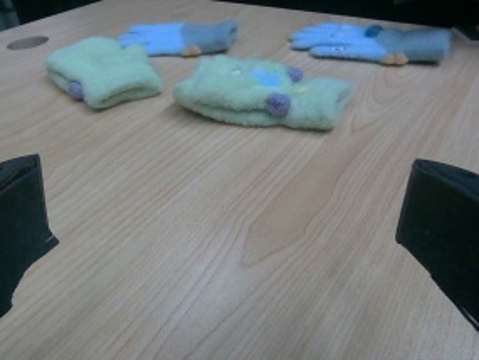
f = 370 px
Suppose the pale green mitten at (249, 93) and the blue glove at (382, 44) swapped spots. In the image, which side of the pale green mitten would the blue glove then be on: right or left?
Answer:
left
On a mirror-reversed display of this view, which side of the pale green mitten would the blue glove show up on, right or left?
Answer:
left
